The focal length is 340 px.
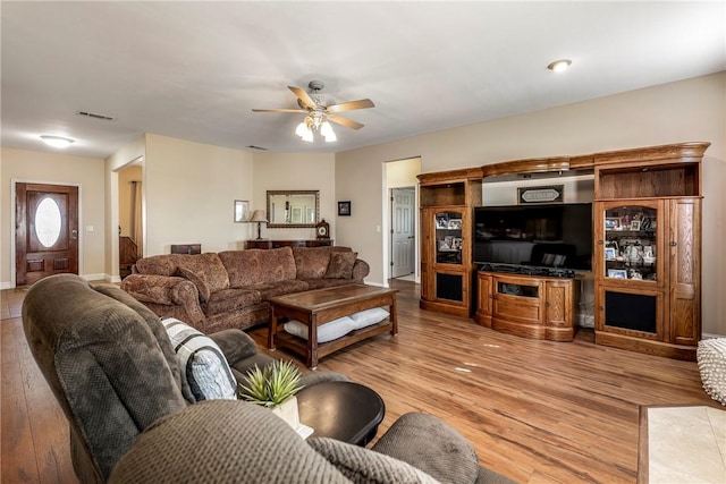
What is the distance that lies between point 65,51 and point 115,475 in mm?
3799

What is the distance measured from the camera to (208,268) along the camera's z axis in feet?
13.4

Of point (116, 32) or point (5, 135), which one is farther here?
point (5, 135)

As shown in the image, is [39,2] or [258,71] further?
[258,71]

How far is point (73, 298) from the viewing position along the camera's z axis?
37.3 inches

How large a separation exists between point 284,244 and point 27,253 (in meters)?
5.00

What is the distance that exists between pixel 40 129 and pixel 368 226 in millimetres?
5292

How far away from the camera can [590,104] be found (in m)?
3.95

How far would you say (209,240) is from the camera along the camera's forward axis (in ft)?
20.5

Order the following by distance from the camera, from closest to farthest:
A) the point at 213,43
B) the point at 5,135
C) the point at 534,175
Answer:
the point at 213,43 < the point at 534,175 < the point at 5,135

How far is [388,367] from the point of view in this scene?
9.70ft

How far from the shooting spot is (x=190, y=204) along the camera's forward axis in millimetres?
5906

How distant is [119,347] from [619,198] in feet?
13.5

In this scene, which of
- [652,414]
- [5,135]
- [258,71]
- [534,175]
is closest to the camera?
[652,414]

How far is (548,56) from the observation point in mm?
2973

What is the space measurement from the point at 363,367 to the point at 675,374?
8.44ft

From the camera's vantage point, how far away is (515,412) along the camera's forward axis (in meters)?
2.27

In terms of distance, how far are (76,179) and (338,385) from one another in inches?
327

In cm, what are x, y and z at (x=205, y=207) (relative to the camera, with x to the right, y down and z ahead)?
(-282, -61, 614)

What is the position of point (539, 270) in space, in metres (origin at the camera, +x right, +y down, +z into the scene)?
(2.09, 0.34, 4.05)

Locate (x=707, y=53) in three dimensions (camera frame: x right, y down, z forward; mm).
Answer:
(2948, -1612, 2928)

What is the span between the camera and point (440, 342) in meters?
3.57

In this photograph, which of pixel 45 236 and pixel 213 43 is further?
pixel 45 236
